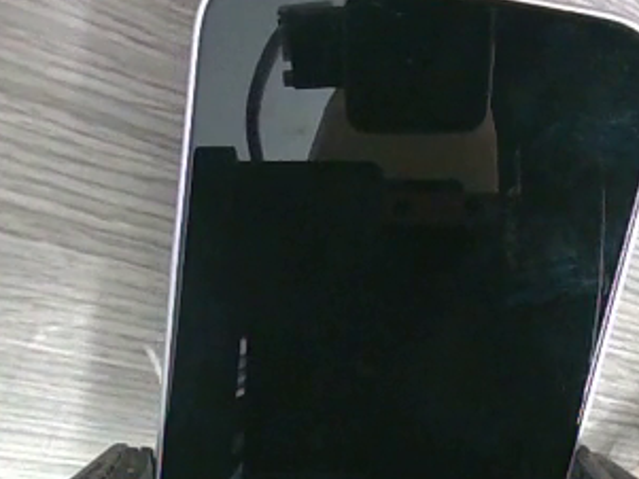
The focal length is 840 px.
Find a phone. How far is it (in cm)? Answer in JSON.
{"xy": [415, 172], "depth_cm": 12.8}
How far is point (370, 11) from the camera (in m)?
0.12
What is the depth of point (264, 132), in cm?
12.5
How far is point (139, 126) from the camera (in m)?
0.19
